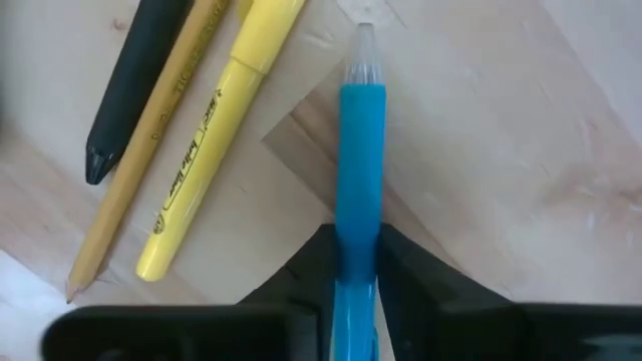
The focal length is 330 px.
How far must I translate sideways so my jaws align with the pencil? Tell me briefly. Should be 0.06 meters to the left.
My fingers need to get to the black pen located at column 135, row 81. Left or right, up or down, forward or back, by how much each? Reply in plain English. Approximately 0.06 meters to the left, 0.05 meters up and 0.00 meters back.
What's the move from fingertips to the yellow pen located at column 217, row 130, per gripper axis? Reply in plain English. 0.04 meters to the left, 0.04 meters up and 0.01 meters back in the gripper frame.
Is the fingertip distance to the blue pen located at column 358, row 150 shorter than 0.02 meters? no
